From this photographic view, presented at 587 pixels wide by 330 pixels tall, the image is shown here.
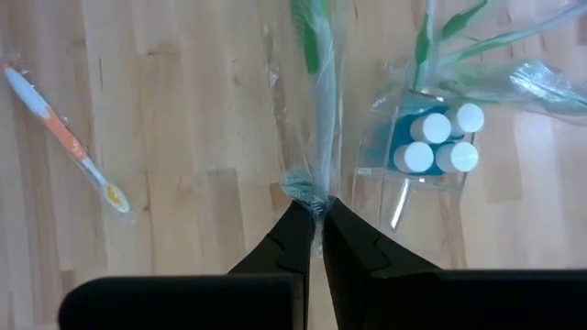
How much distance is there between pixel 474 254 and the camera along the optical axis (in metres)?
0.32

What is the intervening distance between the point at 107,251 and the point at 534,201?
1.482ft

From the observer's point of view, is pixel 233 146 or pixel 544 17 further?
pixel 544 17

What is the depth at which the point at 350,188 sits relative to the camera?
0.31m

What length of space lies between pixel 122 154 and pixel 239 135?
0.12 m

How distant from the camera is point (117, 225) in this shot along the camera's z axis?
0.29m

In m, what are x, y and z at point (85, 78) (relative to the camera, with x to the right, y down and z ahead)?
(-0.202, -0.083, 0.290)

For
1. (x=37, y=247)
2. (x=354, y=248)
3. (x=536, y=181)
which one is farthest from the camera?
(x=536, y=181)

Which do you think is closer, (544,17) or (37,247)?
(37,247)

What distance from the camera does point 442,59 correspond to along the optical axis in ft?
0.77

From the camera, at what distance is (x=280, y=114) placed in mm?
307

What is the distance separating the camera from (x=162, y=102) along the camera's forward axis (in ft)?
0.97

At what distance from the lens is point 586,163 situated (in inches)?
13.18

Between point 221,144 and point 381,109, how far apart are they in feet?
0.56

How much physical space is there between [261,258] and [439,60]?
23.2 cm

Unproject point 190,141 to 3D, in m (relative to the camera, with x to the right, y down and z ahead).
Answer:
(-0.101, -0.021, 0.298)

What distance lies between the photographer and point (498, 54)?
330mm
